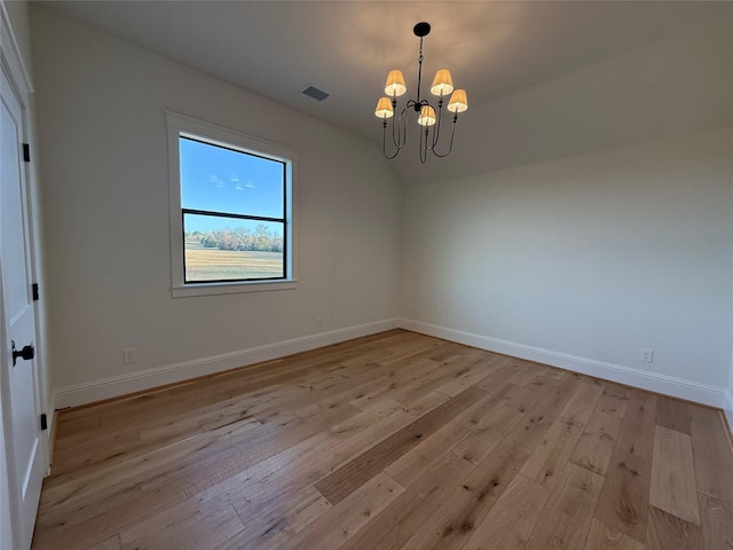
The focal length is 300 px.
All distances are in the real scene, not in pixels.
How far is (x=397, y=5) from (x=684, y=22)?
78.8 inches

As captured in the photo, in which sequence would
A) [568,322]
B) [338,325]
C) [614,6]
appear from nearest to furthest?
1. [614,6]
2. [568,322]
3. [338,325]

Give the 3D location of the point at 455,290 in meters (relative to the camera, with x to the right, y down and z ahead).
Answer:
(1.35, 0.23, 4.56)

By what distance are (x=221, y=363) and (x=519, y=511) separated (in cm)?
283

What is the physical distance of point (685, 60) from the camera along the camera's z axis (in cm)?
234

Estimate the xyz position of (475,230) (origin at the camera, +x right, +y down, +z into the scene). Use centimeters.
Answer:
(156, -63, 429)

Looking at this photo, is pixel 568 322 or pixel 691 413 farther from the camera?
pixel 568 322

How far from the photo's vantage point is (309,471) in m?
1.79

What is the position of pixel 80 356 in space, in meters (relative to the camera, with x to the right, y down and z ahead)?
(-2.30, 0.66, 2.42)

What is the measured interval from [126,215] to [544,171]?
4401 millimetres

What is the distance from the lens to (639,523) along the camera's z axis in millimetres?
1498

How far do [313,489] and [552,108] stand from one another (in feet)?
12.7

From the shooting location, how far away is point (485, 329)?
13.8 ft

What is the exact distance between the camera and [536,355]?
3734 mm

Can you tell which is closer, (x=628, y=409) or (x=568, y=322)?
(x=628, y=409)

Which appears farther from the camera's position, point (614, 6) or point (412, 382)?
point (412, 382)

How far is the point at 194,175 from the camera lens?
2961mm

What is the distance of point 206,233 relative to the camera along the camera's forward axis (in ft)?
10.1

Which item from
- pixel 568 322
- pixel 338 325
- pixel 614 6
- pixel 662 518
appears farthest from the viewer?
pixel 338 325

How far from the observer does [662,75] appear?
248cm

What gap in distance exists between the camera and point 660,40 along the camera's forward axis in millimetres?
2264

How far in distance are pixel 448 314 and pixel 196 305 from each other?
11.1 feet

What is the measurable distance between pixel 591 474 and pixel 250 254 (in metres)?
3.47
